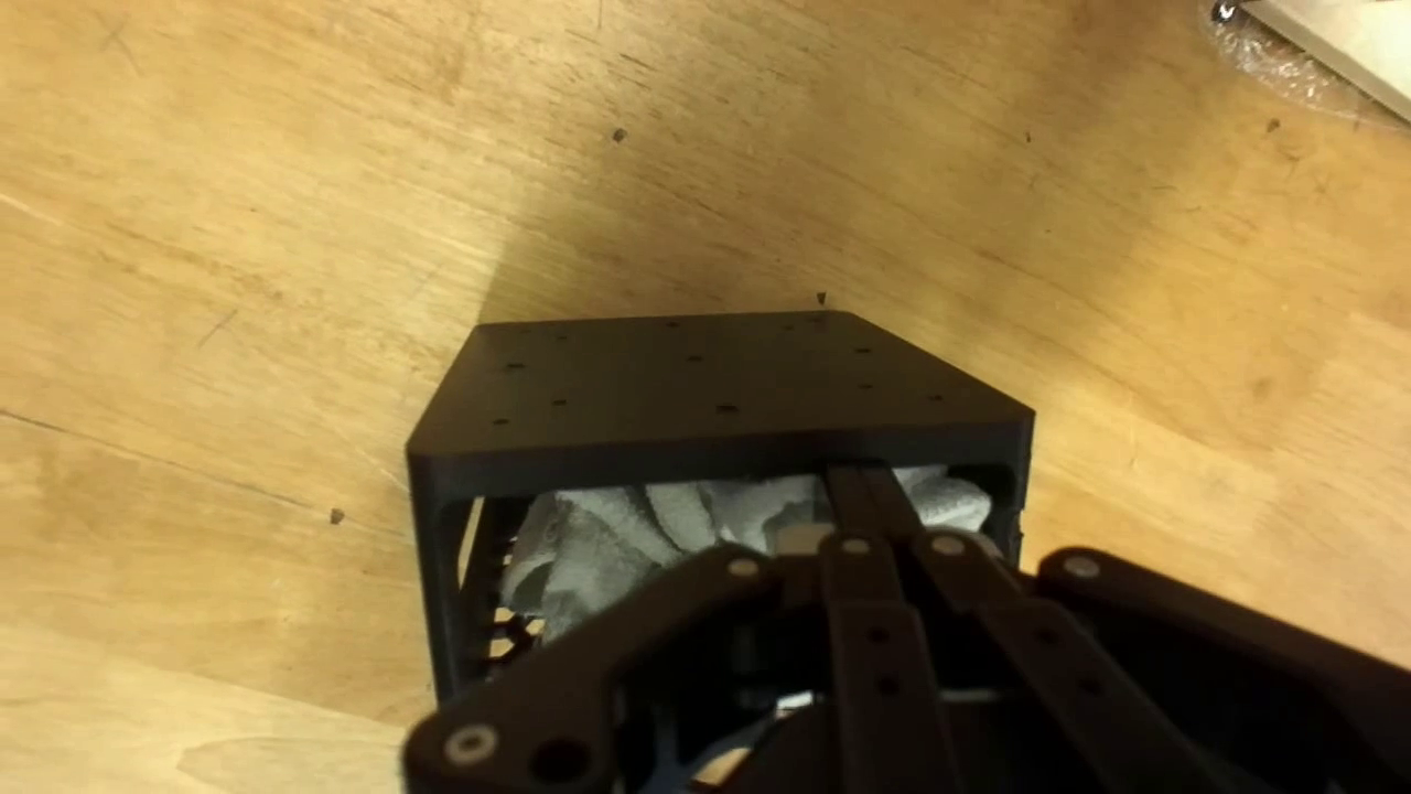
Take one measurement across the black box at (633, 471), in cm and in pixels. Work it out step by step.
True size ≈ 13.3 cm
Endpoints: (415, 523), (993, 388)
Apparent size = √((993 − 415)² + (523 − 388)²) = 594 px
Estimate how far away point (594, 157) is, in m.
0.274
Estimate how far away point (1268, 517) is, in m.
0.364
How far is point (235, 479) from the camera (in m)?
0.285
